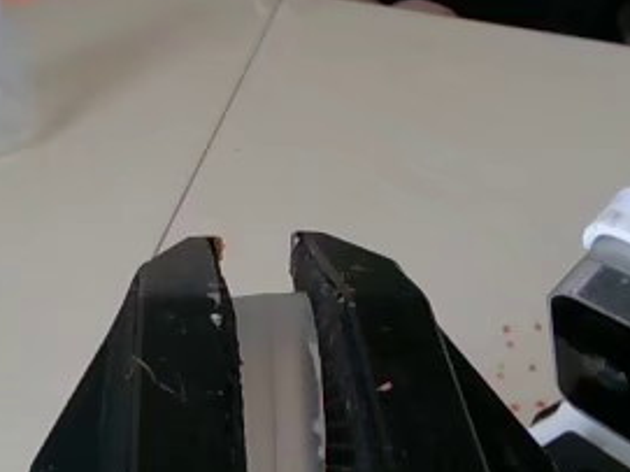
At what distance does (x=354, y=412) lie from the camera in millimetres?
72

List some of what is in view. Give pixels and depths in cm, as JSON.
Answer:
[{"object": "plunger", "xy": [280, 398], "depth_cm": 8.3}]

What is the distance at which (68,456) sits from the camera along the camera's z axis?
6.6 cm

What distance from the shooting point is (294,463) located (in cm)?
8.0

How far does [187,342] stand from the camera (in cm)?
7.4

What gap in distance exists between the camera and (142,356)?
0.235 ft

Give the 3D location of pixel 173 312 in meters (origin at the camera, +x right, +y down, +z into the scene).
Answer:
(-0.012, 0.007, 0.077)

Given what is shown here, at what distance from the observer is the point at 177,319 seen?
0.250ft

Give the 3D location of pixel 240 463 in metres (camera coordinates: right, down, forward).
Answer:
(-0.005, 0.016, 0.065)

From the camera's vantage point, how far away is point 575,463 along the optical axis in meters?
0.219

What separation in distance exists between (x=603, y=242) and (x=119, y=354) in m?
0.120

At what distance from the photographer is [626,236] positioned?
0.170 metres
